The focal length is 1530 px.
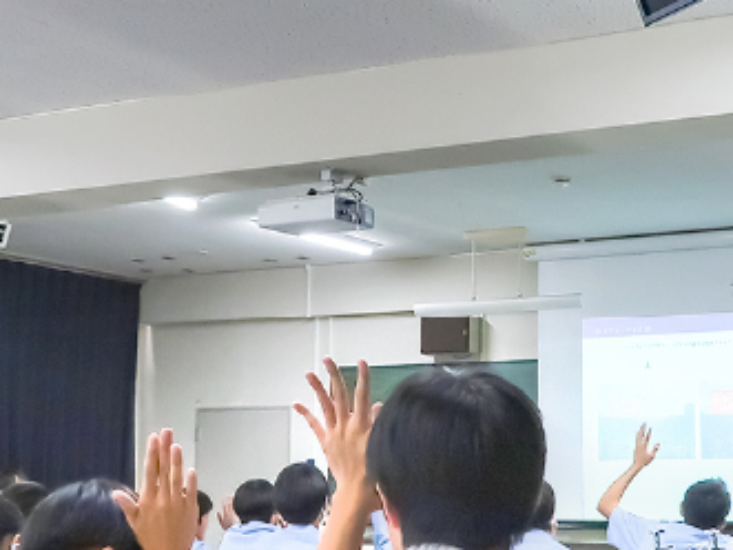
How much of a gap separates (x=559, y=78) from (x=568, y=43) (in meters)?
0.13

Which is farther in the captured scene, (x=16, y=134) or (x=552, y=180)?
(x=552, y=180)

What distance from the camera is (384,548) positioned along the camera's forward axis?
6043 mm

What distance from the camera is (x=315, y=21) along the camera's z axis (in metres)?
5.39

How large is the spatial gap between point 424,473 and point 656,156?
640 centimetres

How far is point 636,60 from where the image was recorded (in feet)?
18.2

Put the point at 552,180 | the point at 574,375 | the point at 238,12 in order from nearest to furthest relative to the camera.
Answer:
the point at 238,12, the point at 552,180, the point at 574,375

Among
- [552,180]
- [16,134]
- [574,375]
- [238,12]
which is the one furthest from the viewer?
[574,375]

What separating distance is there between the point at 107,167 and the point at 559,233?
414 centimetres

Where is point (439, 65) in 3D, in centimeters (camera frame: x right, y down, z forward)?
(27, -80, 588)

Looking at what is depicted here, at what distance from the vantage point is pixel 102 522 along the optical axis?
1.99 m

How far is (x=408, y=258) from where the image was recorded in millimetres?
11041

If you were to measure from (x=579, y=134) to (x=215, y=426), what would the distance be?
663cm

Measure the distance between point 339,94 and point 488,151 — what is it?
635 millimetres

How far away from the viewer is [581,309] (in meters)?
10.0

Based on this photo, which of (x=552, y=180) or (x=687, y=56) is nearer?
(x=687, y=56)

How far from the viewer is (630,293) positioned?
9847mm

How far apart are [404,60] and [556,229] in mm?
4033

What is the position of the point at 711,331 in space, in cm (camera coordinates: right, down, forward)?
(212, 35, 957)

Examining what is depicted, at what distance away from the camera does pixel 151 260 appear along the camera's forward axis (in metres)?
11.0

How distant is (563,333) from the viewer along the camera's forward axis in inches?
399

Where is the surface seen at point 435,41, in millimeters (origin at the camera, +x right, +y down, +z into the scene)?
(248, -855, 5655)

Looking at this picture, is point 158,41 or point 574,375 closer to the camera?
point 158,41
